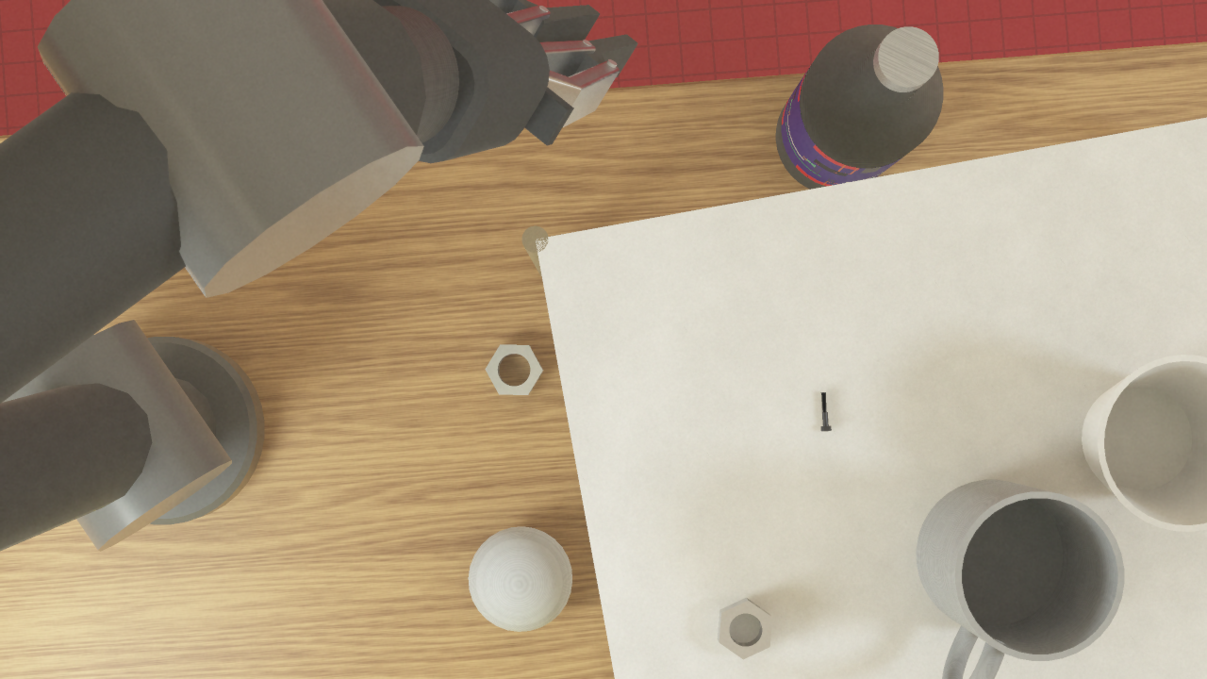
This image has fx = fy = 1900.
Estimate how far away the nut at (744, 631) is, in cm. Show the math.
Real size ≈ 3.0 cm
Opposite edges: (742, 658), (747, 598)
Size in the image = √((747 − 742)² + (658 − 598)²) = 60 px
Depth = focal length × real size / size in the image = 1900 × 3.0 / 60 = 95.0 cm
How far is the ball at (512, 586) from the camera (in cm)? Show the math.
Real size ≈ 6.4 cm
Opposite edges: (483, 616), (557, 542)
Size in the image = √((557 − 483)² + (616 − 542)²) = 105 px
Depth = focal length × real size / size in the image = 1900 × 6.4 / 105 = 115.8 cm
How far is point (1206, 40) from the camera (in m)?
2.010
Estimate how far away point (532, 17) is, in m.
0.845
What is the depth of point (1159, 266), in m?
0.968
